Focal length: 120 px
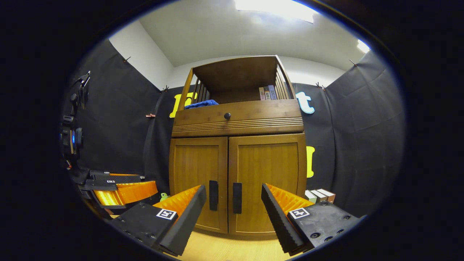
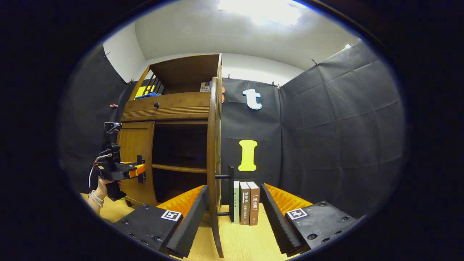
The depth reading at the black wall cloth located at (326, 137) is 619 millimetres.
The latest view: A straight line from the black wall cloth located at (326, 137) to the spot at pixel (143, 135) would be 1089 millimetres long.
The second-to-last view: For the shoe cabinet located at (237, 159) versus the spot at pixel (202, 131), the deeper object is the spot at pixel (202, 131).
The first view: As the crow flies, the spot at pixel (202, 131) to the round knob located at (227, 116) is 119 millimetres.
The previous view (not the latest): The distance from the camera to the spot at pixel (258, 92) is 879 millimetres.
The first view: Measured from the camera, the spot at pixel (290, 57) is 1693 millimetres away.
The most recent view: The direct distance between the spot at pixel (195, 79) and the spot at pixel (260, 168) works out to 1103 millimetres.
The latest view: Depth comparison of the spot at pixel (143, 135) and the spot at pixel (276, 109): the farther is the spot at pixel (276, 109).
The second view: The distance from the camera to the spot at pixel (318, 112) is 702 millimetres.
